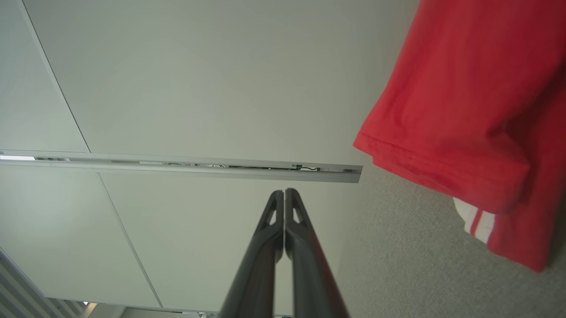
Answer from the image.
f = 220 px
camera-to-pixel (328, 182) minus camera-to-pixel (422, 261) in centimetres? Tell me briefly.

59.8 cm, approximately.

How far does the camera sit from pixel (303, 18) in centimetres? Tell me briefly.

I'd estimate 56.6 cm.

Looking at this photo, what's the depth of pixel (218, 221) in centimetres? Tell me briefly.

It's 91.2 cm away.

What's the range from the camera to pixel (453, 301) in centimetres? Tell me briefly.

I'd estimate 17.7 cm.

